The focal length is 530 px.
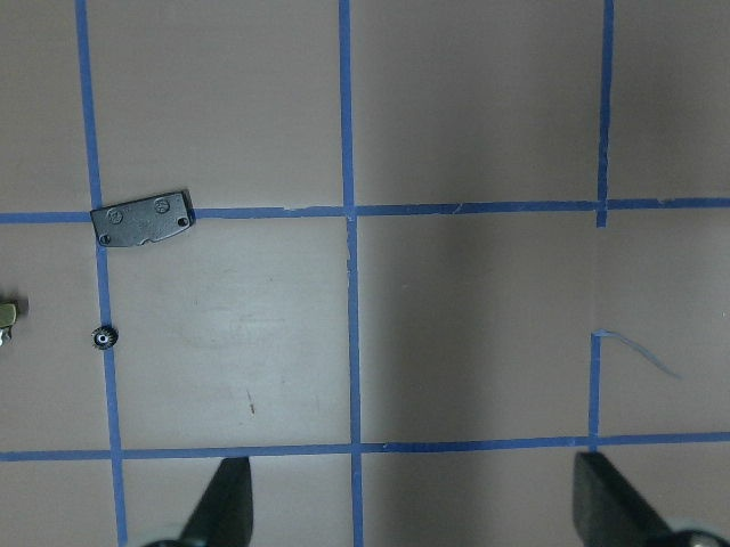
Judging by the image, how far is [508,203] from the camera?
20.03 inches

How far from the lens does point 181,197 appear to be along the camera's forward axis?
494 millimetres

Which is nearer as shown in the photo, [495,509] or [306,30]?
[306,30]

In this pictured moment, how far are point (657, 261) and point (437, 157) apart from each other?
0.240 meters

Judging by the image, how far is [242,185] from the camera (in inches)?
19.76

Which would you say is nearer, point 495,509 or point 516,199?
point 516,199

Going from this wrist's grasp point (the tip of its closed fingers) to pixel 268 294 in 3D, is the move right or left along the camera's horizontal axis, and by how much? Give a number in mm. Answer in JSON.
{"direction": "left", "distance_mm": 109}

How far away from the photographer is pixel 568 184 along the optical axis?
50.8 centimetres

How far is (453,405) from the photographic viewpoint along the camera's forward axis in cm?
53.2

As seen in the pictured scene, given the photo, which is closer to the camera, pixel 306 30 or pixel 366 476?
pixel 306 30

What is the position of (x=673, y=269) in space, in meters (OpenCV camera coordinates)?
(0.301, -0.006, 0.520)

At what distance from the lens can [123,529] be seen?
1.779 ft

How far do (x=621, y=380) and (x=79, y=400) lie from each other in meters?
0.542

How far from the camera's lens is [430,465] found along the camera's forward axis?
540 millimetres

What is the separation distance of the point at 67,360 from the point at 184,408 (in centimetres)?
12.2

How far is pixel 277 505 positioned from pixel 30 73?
47.9cm

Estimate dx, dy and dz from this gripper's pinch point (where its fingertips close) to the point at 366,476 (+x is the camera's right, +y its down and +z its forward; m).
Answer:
(-0.014, 0.148, 0.380)

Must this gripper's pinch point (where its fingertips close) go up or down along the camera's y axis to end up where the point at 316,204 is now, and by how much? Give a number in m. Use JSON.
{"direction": "up", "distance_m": 0.125}

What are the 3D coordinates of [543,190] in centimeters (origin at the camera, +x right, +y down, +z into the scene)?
(16.8, -8.1, 50.8)

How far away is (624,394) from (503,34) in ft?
1.220

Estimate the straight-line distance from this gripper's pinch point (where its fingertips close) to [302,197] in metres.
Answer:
0.376

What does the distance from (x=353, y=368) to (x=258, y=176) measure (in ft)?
0.684

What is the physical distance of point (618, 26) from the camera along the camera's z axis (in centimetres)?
49.1

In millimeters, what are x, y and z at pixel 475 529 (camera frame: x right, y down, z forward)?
(111, 264, 549)

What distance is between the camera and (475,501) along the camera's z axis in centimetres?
54.6
